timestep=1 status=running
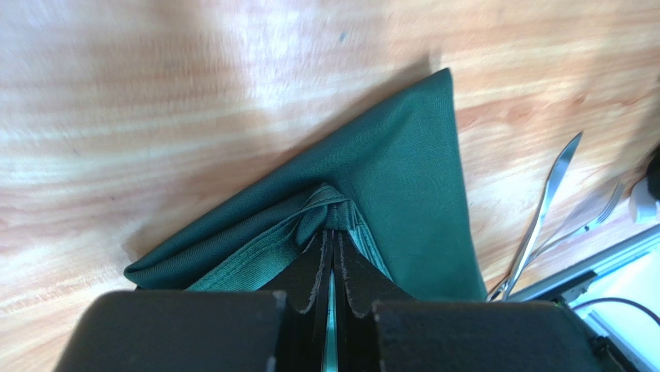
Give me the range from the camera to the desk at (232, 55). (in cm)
about 10 cm

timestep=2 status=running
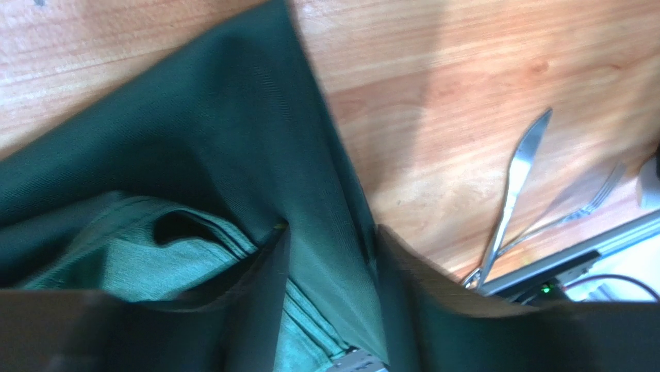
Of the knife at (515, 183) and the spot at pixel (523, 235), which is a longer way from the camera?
the spot at pixel (523, 235)

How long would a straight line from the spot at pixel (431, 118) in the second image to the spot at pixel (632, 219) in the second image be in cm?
about 42 cm

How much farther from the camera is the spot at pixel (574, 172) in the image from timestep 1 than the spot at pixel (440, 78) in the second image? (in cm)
13 cm

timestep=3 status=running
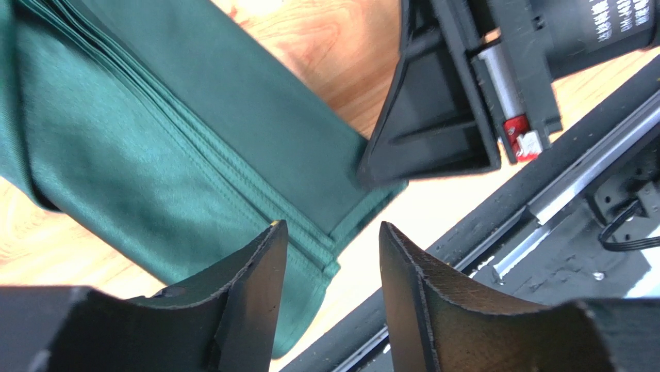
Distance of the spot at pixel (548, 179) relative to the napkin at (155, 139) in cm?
about 30 cm

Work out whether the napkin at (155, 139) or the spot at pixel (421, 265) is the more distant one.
the napkin at (155, 139)

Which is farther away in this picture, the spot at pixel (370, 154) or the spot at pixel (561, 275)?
the spot at pixel (561, 275)

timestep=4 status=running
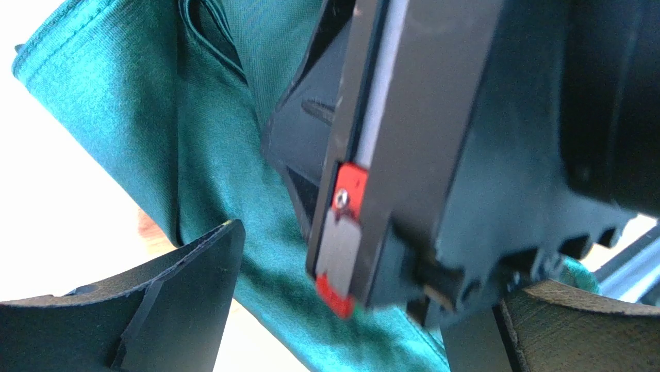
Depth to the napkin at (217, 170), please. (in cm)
about 15 cm

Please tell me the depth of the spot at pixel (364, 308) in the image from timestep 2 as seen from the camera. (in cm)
about 19 cm

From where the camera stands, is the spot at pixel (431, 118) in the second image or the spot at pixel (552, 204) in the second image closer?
the spot at pixel (431, 118) in the second image

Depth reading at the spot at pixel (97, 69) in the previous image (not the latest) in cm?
about 19 cm

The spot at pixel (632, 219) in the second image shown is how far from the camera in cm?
about 40 cm

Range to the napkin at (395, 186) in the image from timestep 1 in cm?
about 17 cm

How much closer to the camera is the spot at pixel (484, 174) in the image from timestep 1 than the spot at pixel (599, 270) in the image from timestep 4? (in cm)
5 cm

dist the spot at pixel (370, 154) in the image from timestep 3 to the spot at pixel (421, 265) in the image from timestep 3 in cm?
about 10 cm

